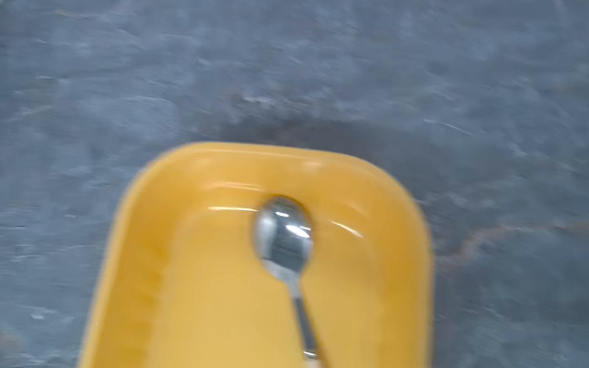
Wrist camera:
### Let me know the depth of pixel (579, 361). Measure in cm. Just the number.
25.9

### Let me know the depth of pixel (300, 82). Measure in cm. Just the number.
32.7

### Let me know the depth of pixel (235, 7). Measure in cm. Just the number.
35.4

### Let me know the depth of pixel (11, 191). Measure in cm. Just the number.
30.4

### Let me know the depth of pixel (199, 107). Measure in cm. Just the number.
32.3

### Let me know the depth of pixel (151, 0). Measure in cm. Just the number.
36.2

